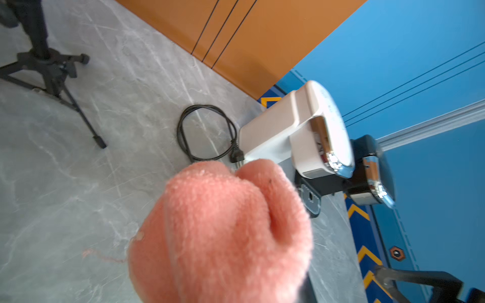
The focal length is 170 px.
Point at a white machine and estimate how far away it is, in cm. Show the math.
Position in the image: (300, 130)
Endpoints: (274, 105), (317, 177)
Size in the image = sqrt((317 - 274)^2 + (177 - 105)^2) = 84 px
Physical size: about 18.1 cm
Depth = focal length * physical size / size in the image = 170 * 18.1 / 84 = 36.6 cm
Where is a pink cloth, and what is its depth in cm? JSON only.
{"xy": [224, 261], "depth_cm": 4.9}
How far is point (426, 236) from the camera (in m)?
0.596
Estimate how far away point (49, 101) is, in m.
0.269
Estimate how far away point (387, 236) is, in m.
0.672
